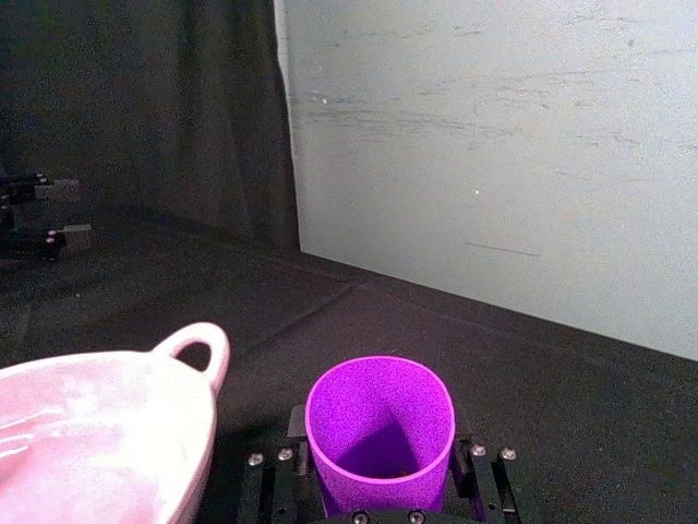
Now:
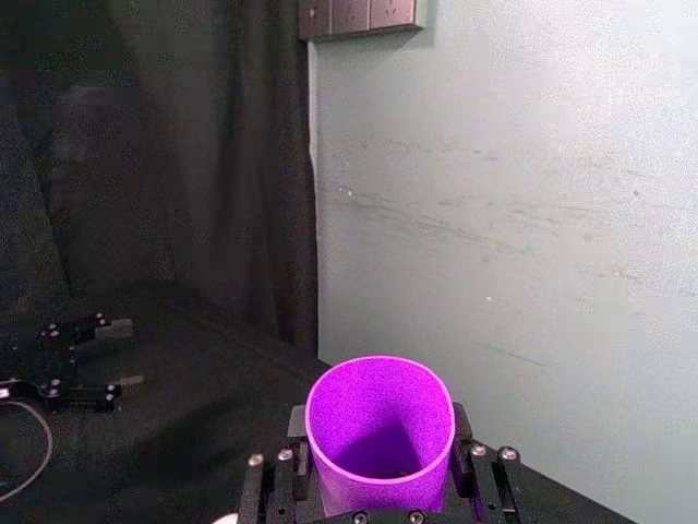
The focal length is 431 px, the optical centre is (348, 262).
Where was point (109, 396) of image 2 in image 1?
[50, 240]
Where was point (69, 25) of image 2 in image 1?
out of view
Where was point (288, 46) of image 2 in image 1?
out of view
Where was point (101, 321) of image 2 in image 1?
[42, 179]
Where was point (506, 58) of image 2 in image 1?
out of view
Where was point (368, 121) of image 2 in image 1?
[338, 15]
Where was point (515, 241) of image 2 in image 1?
[501, 122]
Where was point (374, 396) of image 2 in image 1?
moved
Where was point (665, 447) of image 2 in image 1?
[665, 321]
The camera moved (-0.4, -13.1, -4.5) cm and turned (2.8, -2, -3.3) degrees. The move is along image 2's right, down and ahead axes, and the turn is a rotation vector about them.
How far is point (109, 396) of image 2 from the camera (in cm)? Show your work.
Same point in image 1: (50, 240)
Lens distortion: small
With the camera's turn undone = (50, 240) rotated by (-2.8, 2, 3.3) degrees = (73, 245)
Disparity in y = 245 - 396 = -151 px
Pixels from centre = 245 - 262 = -17 px
Depth = (focal length * move down - pixels from centre * move ahead) / disparity = (431 * (-13.1) - (-17) * (-4.5)) / (-151) = (-5646.1 - 76.5) / (-151) = -5722.6 / (-151) = 37.9 cm
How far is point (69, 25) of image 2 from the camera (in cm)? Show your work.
Same point in image 1: out of view, so can't triangulate
Depth by eye: about 70.0 cm
